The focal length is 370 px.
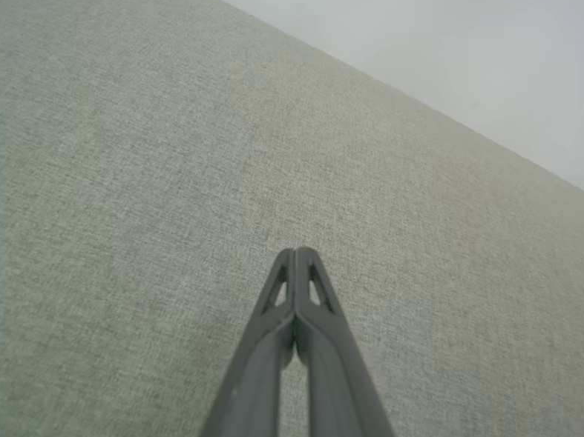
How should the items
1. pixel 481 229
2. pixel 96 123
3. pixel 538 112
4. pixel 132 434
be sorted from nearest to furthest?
pixel 132 434 < pixel 96 123 < pixel 481 229 < pixel 538 112

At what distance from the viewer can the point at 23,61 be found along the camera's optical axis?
0.581ft

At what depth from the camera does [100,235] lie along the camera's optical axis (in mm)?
137

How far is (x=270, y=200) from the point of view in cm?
18.0

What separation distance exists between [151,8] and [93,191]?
0.628 ft

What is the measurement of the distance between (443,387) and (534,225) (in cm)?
18.6

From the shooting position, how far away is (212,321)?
5.26 inches

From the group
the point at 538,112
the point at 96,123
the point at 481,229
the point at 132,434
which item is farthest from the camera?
the point at 538,112

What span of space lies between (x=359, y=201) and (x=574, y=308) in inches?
6.31

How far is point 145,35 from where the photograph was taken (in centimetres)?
23.6

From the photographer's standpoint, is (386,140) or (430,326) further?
(386,140)

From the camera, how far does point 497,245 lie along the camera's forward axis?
23.5cm

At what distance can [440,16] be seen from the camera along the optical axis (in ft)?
1.605

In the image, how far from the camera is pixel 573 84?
537 millimetres

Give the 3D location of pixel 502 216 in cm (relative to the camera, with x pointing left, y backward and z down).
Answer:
(-15.1, -26.4, -0.1)

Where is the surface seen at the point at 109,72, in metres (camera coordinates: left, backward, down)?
(0.100, -0.195, -0.079)

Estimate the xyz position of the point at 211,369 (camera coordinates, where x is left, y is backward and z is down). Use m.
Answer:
(0.028, -0.124, 0.053)

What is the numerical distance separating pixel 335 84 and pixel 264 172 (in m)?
0.151

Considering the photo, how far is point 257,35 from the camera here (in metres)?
0.315

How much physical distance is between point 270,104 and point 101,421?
191mm

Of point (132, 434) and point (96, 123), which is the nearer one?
point (132, 434)

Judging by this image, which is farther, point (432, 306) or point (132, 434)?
point (432, 306)

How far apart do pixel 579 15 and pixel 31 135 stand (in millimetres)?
632
